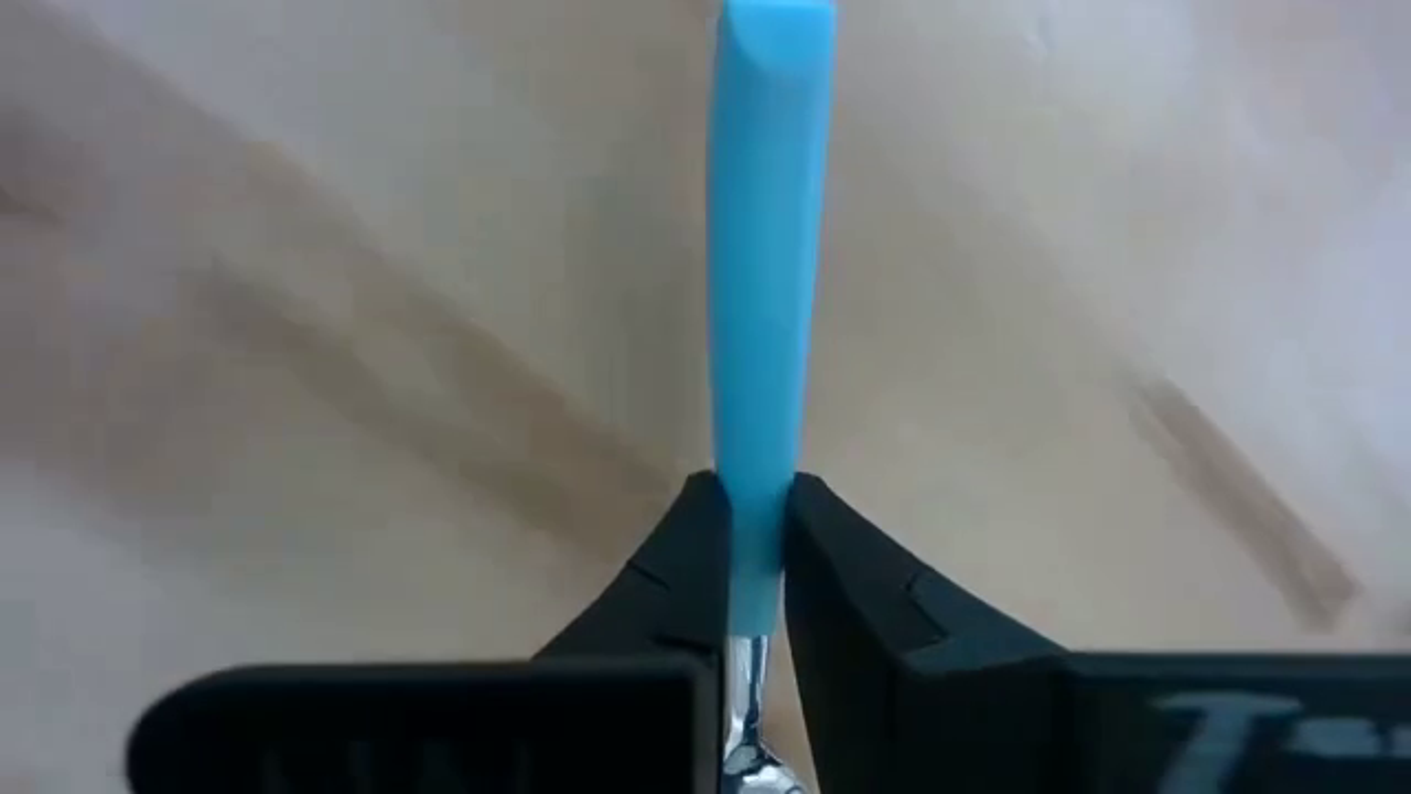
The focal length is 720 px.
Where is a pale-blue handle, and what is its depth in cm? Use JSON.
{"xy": [752, 80], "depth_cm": 8.1}
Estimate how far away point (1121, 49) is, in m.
0.131
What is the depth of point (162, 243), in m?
0.106
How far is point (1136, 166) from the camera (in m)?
0.136
